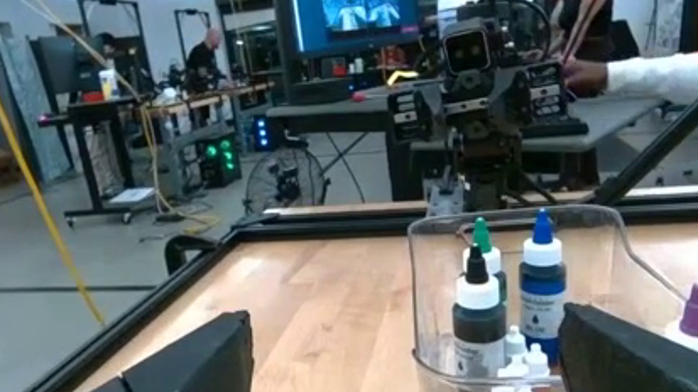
Figure out the distance from the fingertips to the blue cap at (543,228). Report lengths in m. 0.305 meters
